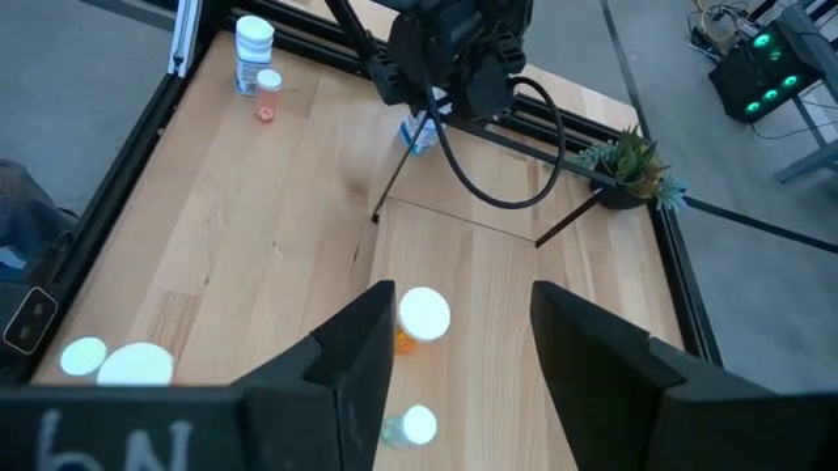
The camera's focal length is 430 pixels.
Question: What planar move lines the claw up with the orange bottle at (419, 321), no forward motion?
Answer: left: 10 mm, then down: 135 mm

Question: How far is the orange bottle at (419, 321) beyond where the jaws currently end, along the gripper axis?
Answer: 207 mm

